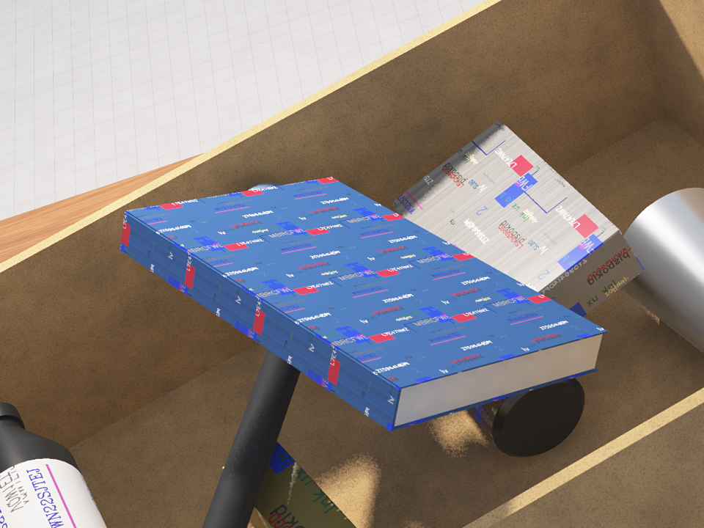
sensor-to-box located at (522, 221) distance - 118 cm
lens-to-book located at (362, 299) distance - 106 cm
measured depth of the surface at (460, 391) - 100 cm
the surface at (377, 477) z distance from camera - 123 cm
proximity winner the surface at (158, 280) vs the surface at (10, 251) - The surface at (158, 280)
